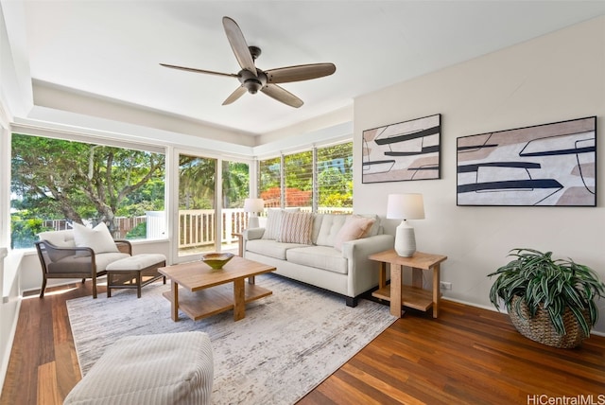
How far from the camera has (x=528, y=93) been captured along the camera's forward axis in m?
2.39

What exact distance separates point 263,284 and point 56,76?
3.49m

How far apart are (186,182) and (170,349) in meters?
3.95

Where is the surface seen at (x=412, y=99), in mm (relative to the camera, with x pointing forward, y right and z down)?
(3115, 1355, -1262)

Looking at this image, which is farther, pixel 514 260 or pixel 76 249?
pixel 76 249

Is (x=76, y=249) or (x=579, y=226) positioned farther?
(x=76, y=249)

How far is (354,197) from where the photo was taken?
3701 millimetres

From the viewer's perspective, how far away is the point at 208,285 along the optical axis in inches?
83.9

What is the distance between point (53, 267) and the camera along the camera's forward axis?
288 centimetres

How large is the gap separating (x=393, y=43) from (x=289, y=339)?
9.30 ft

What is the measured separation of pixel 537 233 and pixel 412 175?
1273 mm

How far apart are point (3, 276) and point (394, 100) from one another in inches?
162

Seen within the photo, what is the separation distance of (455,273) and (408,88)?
7.42ft

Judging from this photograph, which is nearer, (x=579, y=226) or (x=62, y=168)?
(x=579, y=226)

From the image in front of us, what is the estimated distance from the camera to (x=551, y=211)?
229 centimetres

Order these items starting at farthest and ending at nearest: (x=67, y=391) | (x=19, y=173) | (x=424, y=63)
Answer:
1. (x=19, y=173)
2. (x=424, y=63)
3. (x=67, y=391)

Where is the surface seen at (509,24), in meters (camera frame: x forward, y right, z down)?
(2.18, 1.78, -1.53)

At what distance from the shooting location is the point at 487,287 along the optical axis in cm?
260

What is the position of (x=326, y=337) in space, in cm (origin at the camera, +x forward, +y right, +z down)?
(207, 20, 110)

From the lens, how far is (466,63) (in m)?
2.72

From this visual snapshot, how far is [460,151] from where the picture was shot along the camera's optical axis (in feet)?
9.00

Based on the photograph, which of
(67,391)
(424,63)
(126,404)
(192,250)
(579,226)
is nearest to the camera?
(126,404)

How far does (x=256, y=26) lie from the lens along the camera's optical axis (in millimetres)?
2188
